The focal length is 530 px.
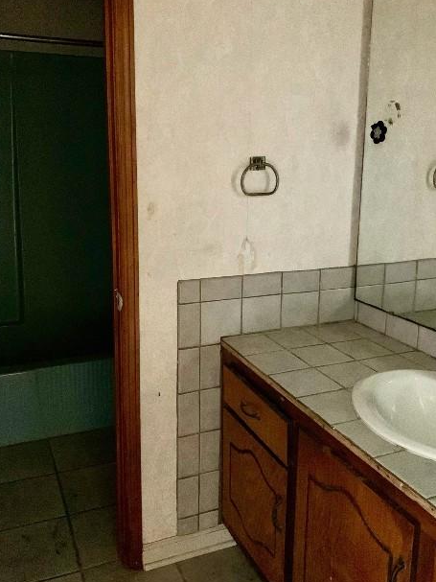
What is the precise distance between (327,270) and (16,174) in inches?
67.4

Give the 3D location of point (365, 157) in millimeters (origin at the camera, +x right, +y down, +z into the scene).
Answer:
(522, -472, 1867)

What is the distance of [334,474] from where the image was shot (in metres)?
1.25

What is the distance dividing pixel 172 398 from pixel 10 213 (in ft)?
4.95

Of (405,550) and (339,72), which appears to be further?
(339,72)

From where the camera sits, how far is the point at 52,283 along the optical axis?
9.53ft

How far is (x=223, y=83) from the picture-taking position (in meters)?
1.63

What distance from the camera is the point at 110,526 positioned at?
2.11 metres

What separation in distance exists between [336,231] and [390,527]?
3.54ft

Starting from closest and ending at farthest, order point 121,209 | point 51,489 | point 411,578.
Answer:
point 411,578 → point 121,209 → point 51,489

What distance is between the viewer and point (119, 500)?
6.16ft

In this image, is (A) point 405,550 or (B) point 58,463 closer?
(A) point 405,550

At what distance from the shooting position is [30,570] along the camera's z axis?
1.88 meters

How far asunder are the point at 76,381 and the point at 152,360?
3.79 ft

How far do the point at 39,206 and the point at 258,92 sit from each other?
1.55 metres

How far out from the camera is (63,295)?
9.69 ft

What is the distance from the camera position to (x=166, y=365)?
1.77 m

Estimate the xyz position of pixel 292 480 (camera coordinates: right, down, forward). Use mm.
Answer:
(199, 506, 1448)

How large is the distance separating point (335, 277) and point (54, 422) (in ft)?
5.47

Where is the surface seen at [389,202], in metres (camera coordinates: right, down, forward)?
(0.59, -0.30, 1.83)

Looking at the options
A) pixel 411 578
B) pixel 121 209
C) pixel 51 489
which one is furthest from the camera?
pixel 51 489

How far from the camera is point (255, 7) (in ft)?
5.31

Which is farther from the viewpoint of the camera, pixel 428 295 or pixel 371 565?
pixel 428 295
